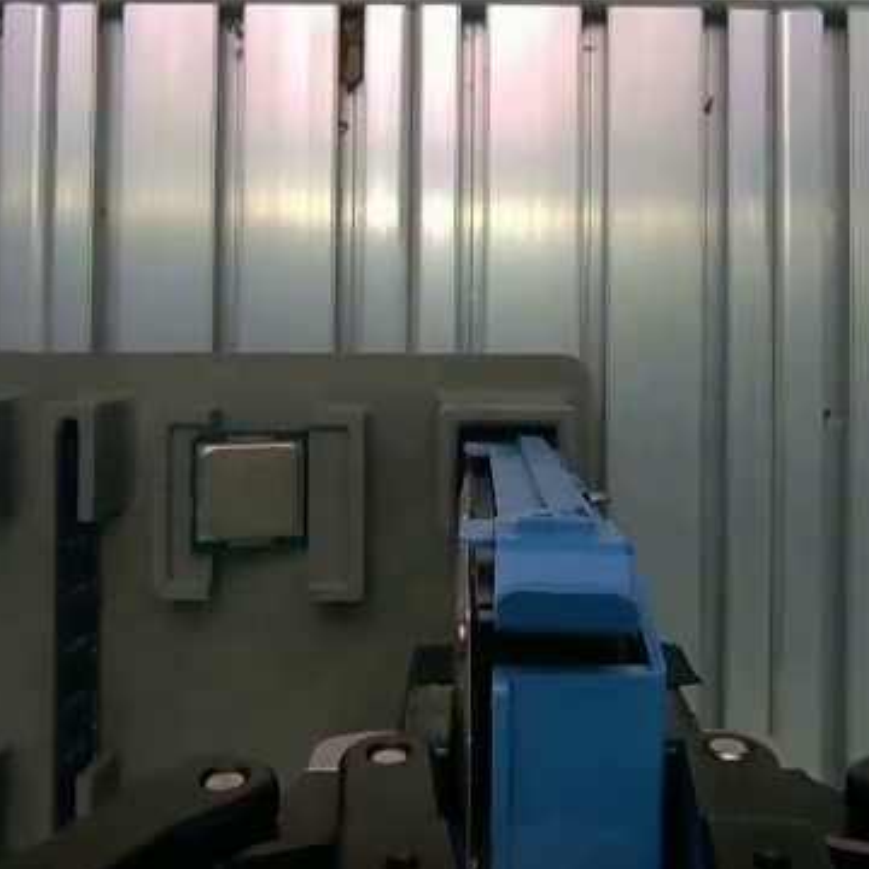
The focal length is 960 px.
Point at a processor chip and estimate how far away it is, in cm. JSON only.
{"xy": [247, 493], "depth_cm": 29.3}
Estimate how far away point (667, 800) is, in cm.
11.3
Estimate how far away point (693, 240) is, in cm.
31.3
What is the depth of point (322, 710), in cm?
30.0
